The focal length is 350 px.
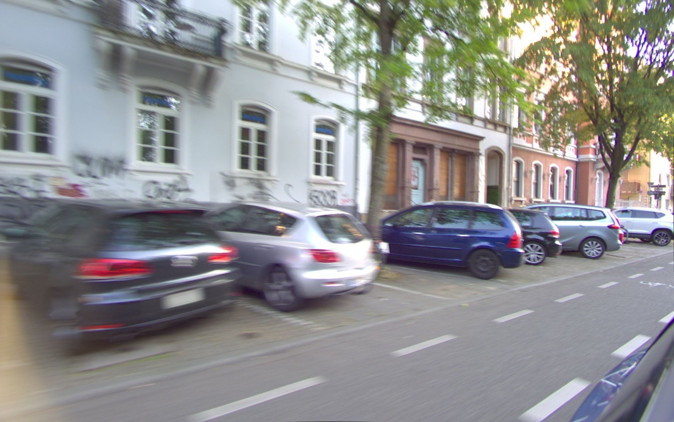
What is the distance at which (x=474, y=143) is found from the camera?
17.1m

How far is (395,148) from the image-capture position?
14.6 m

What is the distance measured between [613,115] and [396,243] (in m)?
12.4

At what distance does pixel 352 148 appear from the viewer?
505 inches

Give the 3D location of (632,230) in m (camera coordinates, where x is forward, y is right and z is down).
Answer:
(14.98, 12.89, 0.98)

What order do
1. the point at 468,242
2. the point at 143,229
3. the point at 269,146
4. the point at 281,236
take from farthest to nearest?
the point at 269,146, the point at 468,242, the point at 281,236, the point at 143,229

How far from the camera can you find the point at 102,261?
318cm

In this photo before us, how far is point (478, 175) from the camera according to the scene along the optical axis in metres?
17.3

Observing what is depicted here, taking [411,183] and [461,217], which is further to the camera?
[411,183]

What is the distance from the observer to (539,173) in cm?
2158

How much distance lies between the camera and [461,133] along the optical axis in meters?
16.4

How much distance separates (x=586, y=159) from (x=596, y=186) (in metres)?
1.93

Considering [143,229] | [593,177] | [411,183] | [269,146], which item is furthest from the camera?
[593,177]

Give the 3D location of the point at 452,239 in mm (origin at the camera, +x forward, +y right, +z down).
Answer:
(7621, 2629, 682)

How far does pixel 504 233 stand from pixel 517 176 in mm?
14804

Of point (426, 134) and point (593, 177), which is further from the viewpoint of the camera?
point (593, 177)

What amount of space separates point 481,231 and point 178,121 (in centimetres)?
818

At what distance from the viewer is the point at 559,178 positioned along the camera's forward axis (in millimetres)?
22800

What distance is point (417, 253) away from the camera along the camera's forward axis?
26.1ft

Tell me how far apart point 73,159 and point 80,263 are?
6169 mm

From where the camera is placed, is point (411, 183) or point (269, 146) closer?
point (269, 146)

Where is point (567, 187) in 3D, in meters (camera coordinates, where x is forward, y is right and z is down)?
(23.44, 15.83, -1.25)

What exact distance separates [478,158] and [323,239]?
584 inches
